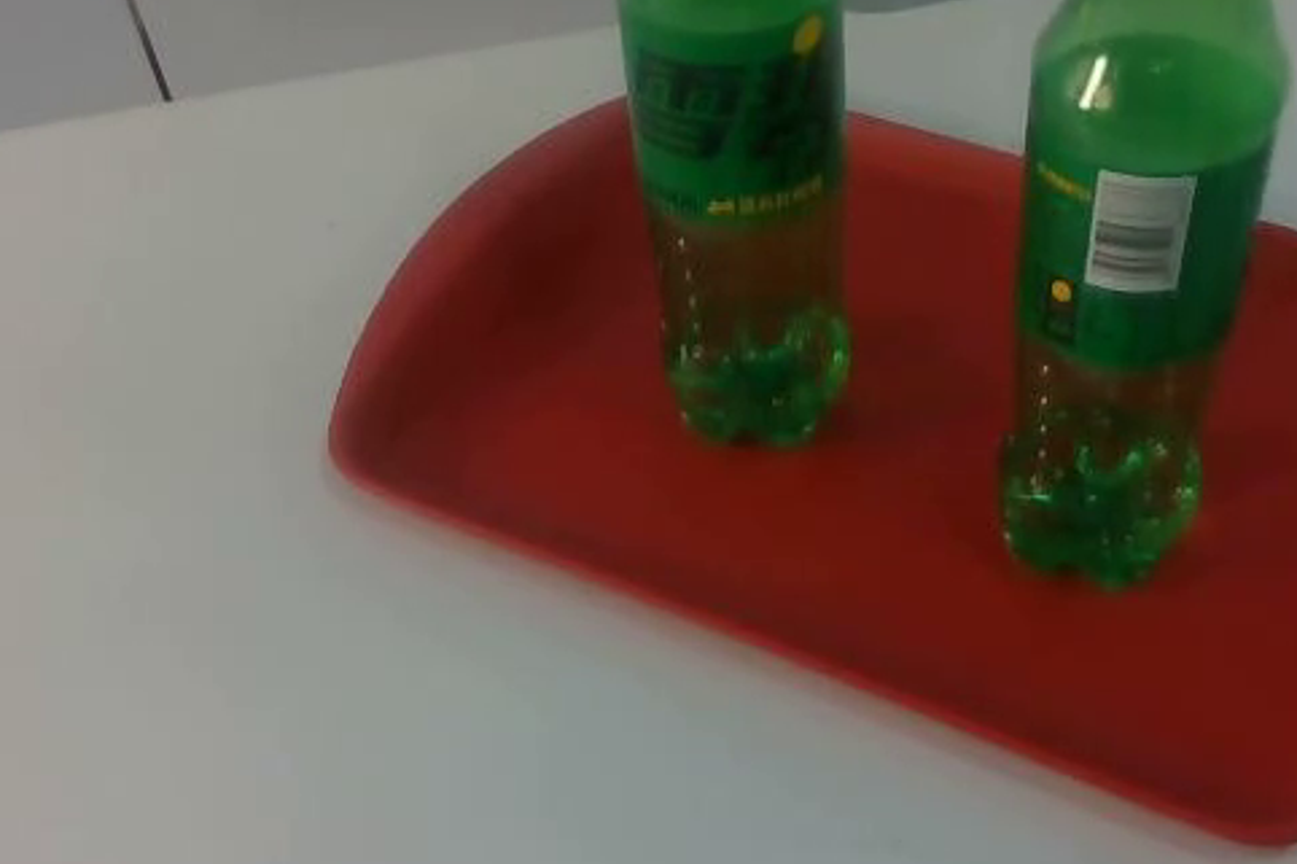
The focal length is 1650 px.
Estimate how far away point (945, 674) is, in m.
0.492
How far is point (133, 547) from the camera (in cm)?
54.0
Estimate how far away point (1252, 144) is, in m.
0.390
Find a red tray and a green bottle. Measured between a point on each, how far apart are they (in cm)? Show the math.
Red tray: pixel (1241, 695), depth: about 48.4 cm
Green bottle: pixel (1158, 92), depth: about 38.3 cm
Gap across the image: about 15.1 cm
Depth gap = 48.4 - 38.3 = 10.1 cm
Straight-line distance = sqrt(gap across the image^2 + depth gap^2) = sqrt(15.1^2 + 10.1^2) = 18.2 cm
